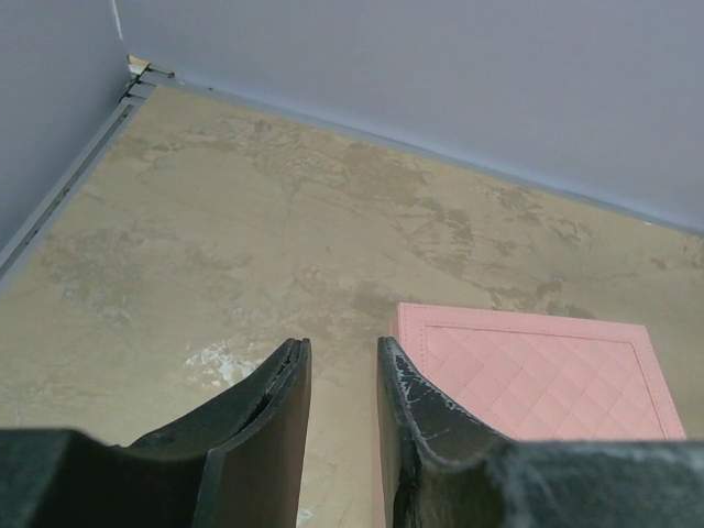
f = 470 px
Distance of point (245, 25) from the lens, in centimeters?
58 centimeters.
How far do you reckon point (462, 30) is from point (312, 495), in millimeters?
Roughly 497 millimeters.
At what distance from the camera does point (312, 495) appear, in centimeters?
About 39 centimeters from the camera.
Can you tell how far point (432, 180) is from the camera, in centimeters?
Maybe 62 centimeters.
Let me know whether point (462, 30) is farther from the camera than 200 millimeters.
Yes
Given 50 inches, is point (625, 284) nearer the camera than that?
Yes
